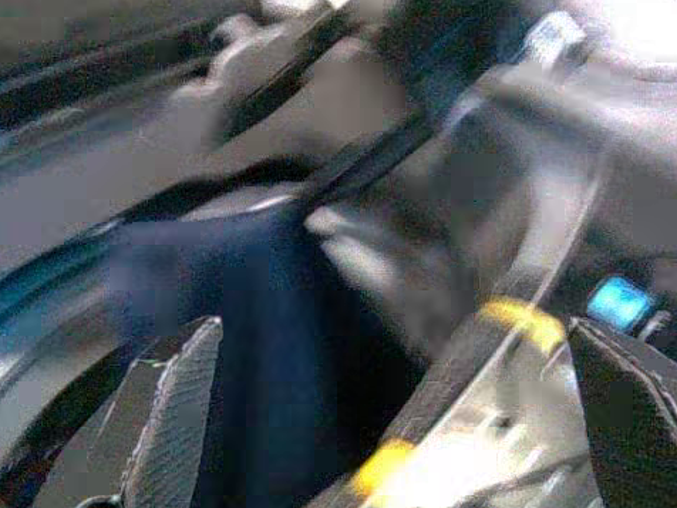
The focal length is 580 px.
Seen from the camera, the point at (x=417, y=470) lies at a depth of 16.9 centimetres.
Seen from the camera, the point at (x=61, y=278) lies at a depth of 38.4 centimetres.
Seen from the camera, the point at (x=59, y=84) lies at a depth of 33.7 centimetres.
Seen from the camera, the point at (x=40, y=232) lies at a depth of 34.8 centimetres.
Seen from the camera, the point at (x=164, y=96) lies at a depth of 36.3 centimetres.
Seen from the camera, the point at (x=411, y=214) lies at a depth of 39.0 centimetres.
